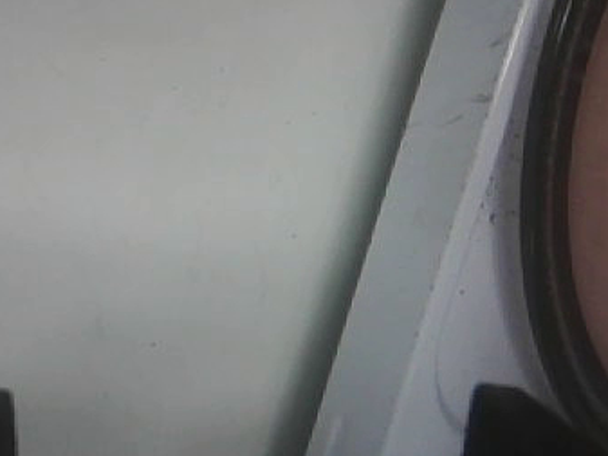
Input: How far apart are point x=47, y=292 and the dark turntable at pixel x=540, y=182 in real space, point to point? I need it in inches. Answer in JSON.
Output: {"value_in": 5.1}
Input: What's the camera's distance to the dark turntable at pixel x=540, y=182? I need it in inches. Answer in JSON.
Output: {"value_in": 9.4}
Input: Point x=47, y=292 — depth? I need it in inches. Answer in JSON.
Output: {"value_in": 8.9}
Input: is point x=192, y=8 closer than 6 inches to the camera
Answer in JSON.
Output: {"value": false}
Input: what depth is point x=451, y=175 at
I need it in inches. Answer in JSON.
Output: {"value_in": 9.6}
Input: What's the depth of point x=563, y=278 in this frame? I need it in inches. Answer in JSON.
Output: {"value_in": 9.6}
